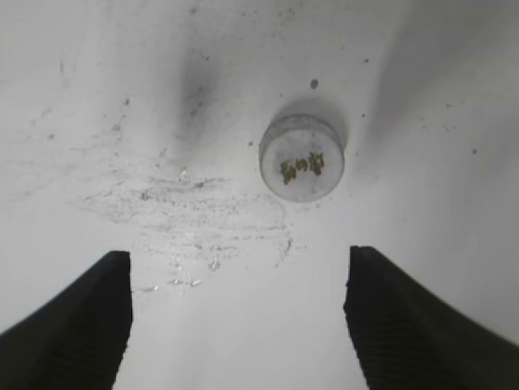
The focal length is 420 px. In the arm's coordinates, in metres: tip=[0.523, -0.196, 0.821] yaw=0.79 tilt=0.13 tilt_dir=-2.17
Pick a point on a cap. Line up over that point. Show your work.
Cap: at (302, 157)
Where the gripper would land: (254, 201)
Error right in the picture ≈ 0.016 m
Error up in the picture ≈ 0.023 m
Picture right, in the arm's axes = (cos(yaw), sin(yaw)) = (cos(0.79), sin(0.79)) = (0.704, 0.710)
Picture up, in the arm's axes = (-sin(yaw), cos(yaw)) = (-0.710, 0.704)
Move = error right × picture right + error up × picture up = 0.016 × (0.704, 0.710) + 0.023 × (-0.710, 0.704) = (-0.005, 0.028) m
Goal = tip + move = (0.523, -0.196) + (-0.005, 0.028) = (0.518, -0.168) m
Length of the move = √((-0.005)² + 0.028²) = 0.028 m
Lined up already (within 0.02 m)? 0.028 ≥ 0.02, so no
